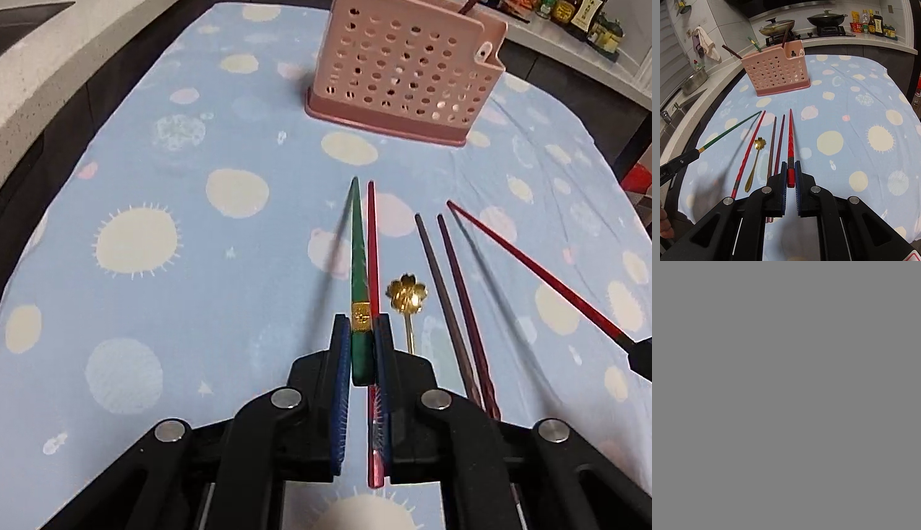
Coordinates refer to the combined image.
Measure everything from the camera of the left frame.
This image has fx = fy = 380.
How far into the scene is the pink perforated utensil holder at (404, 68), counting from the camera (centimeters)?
31.7
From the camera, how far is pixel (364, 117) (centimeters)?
36.2
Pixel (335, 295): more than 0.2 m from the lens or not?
yes
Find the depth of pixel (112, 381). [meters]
0.185
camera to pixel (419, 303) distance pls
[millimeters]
252
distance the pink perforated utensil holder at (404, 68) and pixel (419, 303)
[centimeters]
22.0
